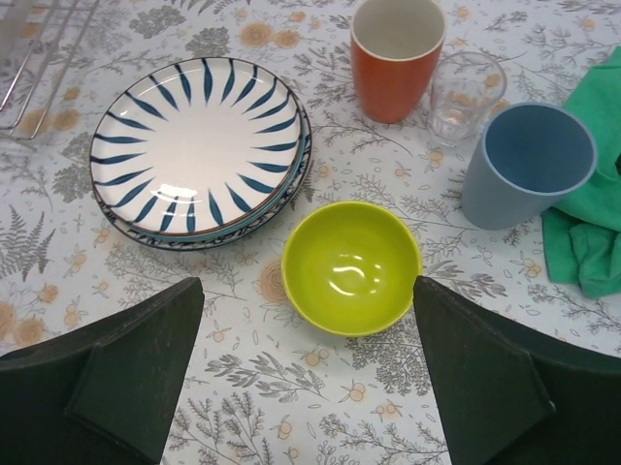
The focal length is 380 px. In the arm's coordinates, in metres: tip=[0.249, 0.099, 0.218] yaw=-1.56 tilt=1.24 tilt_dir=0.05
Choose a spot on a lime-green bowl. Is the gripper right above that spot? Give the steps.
Lime-green bowl: at (352, 262)
Going straight down, the gripper lands at: (329, 332)
Gap right in the picture ≈ 0.020 m
Gap up in the picture ≈ 0.066 m
Picture right, in the arm's axes = (cos(yaw), sin(yaw)) = (cos(-1.56), sin(-1.56)) = (0.011, -1.000)
Picture up, in the arm's axes = (-sin(yaw), cos(yaw)) = (1.000, 0.011)
Move = gap right × picture right + gap up × picture up = 0.020 × (0.011, -1.000) + 0.066 × (1.000, 0.011) = (0.066, -0.019) m
Goal = tip + move = (0.249, 0.099) + (0.066, -0.019) = (0.315, 0.080) m
Distance to move = √(0.066² + (-0.019)²) = 0.069 m
Lined up (within 0.02 m)? 0.069 ≥ 0.02, so no
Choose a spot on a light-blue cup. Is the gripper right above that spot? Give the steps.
Light-blue cup: at (536, 154)
Going straight down, the gripper lands at: (329, 332)
Gap right in the picture ≈ 0.174 m
Gap up in the picture ≈ 0.141 m
Picture right, in the arm's axes = (cos(yaw), sin(yaw)) = (cos(-1.56), sin(-1.56)) = (0.011, -1.000)
Picture up, in the arm's axes = (-sin(yaw), cos(yaw)) = (1.000, 0.011)
Move = gap right × picture right + gap up × picture up = 0.174 × (0.011, -1.000) + 0.141 × (1.000, 0.011) = (0.143, -0.172) m
Goal = tip + move = (0.249, 0.099) + (0.143, -0.172) = (0.392, -0.073) m
Distance to move = √(0.143² + (-0.172)²) = 0.224 m
Lined up (within 0.02 m)? 0.224 ≥ 0.02, so no
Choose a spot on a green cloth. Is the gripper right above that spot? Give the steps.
Green cloth: at (583, 223)
Going straight down, the gripper lands at: (329, 332)
Gap right in the picture ≈ 0.217 m
Gap up in the picture ≈ 0.092 m
Picture right, in the arm's axes = (cos(yaw), sin(yaw)) = (cos(-1.56), sin(-1.56)) = (0.011, -1.000)
Picture up, in the arm's axes = (-sin(yaw), cos(yaw)) = (1.000, 0.011)
Move = gap right × picture right + gap up × picture up = 0.217 × (0.011, -1.000) + 0.092 × (1.000, 0.011) = (0.094, -0.216) m
Goal = tip + move = (0.249, 0.099) + (0.094, -0.216) = (0.343, -0.117) m
Distance to move = √(0.094² + (-0.216)²) = 0.236 m
Lined up (within 0.02 m)? 0.236 ≥ 0.02, so no
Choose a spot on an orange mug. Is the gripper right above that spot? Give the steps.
Orange mug: at (398, 34)
Going straight down, the gripper lands at: (329, 332)
Gap right in the picture ≈ 0.071 m
Gap up in the picture ≈ 0.274 m
Picture right, in the arm's axes = (cos(yaw), sin(yaw)) = (cos(-1.56), sin(-1.56)) = (0.011, -1.000)
Picture up, in the arm's axes = (-sin(yaw), cos(yaw)) = (1.000, 0.011)
Move = gap right × picture right + gap up × picture up = 0.071 × (0.011, -1.000) + 0.274 × (1.000, 0.011) = (0.275, -0.068) m
Goal = tip + move = (0.249, 0.099) + (0.275, -0.068) = (0.524, 0.031) m
Distance to move = √(0.275² + (-0.068)²) = 0.283 m
Lined up (within 0.02 m)? 0.283 ≥ 0.02, so no
